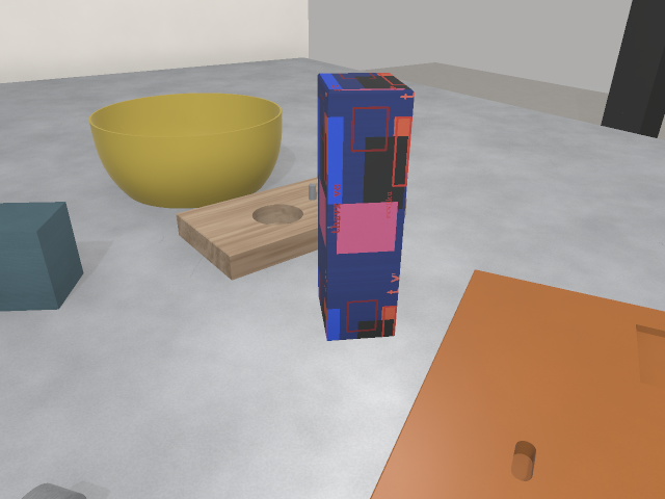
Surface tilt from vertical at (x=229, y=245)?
approximately 89 deg

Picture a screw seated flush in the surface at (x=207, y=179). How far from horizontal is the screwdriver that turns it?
approximately 14 deg

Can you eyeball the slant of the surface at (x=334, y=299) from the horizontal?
approximately 90 deg

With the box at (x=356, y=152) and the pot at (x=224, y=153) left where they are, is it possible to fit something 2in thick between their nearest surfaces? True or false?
true

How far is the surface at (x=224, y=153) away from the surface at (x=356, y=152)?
approximately 7in

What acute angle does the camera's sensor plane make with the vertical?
approximately 28 deg

